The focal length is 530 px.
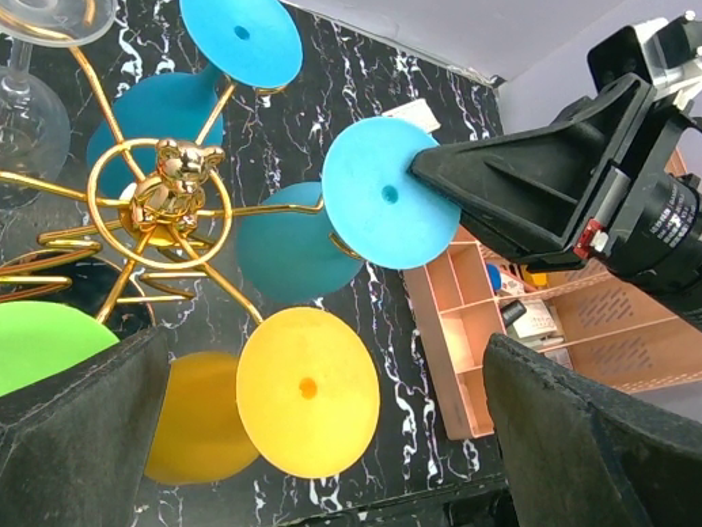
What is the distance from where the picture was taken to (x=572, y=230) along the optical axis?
0.25 metres

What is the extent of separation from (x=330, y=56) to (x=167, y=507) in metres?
0.65

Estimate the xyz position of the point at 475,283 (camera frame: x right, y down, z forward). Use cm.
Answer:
(16.7, 2.7, 72.1)

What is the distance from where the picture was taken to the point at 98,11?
0.24 m

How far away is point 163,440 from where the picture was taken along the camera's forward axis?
286mm

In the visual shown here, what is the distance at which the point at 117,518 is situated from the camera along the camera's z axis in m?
0.11

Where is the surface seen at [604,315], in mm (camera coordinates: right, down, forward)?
(391, 81, 830)

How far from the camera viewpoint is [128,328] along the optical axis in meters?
0.48

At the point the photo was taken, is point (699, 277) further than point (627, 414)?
Yes

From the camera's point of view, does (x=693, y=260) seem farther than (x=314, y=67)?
No

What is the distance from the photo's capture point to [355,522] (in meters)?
0.57

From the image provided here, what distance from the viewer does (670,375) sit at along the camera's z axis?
754mm

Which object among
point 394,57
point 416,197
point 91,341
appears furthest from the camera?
point 394,57

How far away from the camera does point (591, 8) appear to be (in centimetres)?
96.0

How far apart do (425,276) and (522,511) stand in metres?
0.60

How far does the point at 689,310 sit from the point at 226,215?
25.0 centimetres

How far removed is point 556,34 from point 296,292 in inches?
35.20

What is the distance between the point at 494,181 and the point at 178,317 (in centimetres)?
37.1

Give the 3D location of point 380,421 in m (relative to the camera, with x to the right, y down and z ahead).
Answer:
(0.036, 0.189, 0.635)

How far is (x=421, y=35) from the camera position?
95.7cm

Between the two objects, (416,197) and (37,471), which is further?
(416,197)

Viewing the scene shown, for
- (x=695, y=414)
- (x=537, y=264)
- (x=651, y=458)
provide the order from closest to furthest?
1. (x=651, y=458)
2. (x=537, y=264)
3. (x=695, y=414)

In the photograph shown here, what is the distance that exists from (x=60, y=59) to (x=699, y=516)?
2.106ft
